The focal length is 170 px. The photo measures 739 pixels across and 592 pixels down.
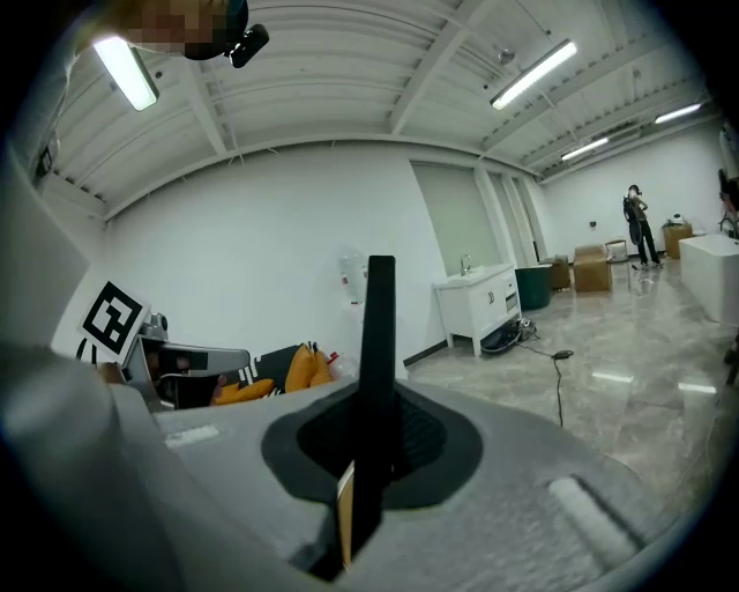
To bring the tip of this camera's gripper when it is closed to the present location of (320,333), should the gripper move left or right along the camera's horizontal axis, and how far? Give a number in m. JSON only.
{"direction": "left", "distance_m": 0.513}

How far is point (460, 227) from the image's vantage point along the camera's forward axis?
2.429 metres

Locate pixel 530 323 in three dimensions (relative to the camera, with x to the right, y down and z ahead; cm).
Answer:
(175.5, 37.0, 155.7)

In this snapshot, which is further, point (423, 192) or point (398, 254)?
point (423, 192)

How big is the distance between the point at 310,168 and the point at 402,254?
1.421 meters

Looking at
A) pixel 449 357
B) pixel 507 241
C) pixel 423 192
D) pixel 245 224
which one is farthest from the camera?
pixel 507 241

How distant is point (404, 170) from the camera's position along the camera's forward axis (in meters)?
1.986

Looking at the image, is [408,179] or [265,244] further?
[408,179]

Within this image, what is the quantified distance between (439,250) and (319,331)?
168.1 cm

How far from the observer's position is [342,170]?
1741mm

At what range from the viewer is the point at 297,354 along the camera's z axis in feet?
4.334

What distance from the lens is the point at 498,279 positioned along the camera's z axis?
176.8cm

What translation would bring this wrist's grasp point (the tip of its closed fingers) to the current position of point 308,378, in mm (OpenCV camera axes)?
(-408, 512, 904)

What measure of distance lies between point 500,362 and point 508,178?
3.862 meters

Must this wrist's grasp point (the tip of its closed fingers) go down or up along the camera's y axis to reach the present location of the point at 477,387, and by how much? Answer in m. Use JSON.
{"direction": "down", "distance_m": 0.746}

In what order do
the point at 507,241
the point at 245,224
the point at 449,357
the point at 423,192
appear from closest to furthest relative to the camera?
the point at 245,224, the point at 449,357, the point at 423,192, the point at 507,241

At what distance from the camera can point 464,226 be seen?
246.8cm

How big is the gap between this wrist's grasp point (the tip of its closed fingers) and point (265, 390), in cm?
156.8

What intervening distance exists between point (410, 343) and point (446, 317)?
0.533 m

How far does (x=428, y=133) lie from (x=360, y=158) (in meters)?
1.161

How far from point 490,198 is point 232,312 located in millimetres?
4096

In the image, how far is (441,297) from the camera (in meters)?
1.962

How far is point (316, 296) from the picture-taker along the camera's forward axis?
163.5cm

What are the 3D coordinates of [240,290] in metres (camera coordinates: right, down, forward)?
(-1.260, 0.006, 1.423)

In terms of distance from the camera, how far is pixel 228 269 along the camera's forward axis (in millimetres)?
1389

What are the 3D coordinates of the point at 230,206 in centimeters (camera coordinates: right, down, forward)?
(-147.0, -85.8, 139.1)

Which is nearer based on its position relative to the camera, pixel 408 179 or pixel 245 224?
pixel 245 224
